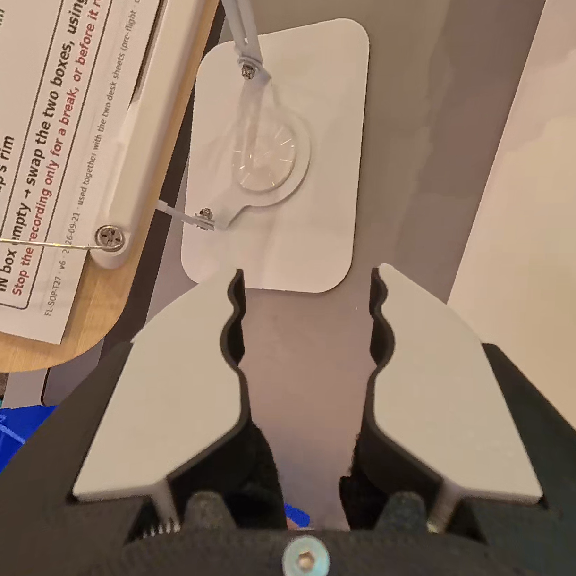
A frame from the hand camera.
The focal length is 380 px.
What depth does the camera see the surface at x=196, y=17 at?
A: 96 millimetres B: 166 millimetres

B

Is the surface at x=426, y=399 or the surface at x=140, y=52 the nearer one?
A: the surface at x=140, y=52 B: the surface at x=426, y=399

B

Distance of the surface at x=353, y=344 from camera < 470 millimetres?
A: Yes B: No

A

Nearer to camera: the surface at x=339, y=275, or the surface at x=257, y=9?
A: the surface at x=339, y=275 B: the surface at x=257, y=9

A

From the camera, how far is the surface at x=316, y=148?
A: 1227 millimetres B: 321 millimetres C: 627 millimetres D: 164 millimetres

B

